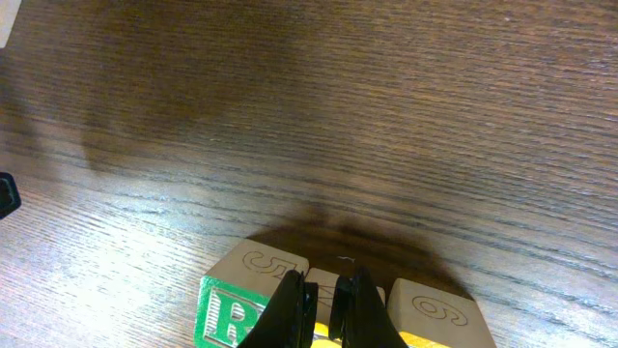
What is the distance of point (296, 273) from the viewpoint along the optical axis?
0.293 feet

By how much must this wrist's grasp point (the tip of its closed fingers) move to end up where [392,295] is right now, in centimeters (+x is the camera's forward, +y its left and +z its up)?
(1.7, -3.1, -0.9)

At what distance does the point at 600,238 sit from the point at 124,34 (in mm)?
185

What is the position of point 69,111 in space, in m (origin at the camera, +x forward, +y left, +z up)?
(0.139, 0.107, 0.028)

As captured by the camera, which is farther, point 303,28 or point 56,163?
point 56,163

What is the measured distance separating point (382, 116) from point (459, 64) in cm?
2.8

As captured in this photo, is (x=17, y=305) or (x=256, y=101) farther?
(x=17, y=305)

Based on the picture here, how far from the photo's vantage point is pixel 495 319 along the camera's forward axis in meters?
0.111

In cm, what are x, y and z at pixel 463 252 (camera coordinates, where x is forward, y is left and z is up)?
(11.0, -5.5, -2.8)

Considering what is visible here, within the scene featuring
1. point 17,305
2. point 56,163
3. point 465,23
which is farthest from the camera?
point 17,305

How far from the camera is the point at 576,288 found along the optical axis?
4.05 inches

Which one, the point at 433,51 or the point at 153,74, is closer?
the point at 433,51

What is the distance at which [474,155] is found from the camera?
0.102m

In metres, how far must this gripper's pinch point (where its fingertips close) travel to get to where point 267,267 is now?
0.023

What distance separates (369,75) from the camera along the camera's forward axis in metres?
0.105

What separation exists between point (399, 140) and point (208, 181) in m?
0.077

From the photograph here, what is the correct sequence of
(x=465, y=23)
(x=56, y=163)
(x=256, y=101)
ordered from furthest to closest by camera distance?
1. (x=56, y=163)
2. (x=256, y=101)
3. (x=465, y=23)

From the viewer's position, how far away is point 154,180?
0.136 meters

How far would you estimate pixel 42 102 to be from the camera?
0.142m

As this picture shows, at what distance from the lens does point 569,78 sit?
3.61 inches

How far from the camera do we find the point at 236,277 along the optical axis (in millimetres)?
105

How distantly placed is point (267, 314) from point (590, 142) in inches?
4.16

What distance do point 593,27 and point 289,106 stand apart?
0.093 metres

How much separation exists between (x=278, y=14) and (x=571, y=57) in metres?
0.091

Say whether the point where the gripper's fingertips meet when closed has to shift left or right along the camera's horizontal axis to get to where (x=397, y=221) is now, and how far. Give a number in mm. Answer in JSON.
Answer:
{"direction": "right", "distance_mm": 33}

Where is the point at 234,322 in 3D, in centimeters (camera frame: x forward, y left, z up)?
(10.3, 2.4, -4.9)

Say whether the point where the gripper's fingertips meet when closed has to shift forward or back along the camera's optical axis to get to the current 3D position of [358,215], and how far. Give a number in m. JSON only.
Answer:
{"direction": "forward", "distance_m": 0.021}
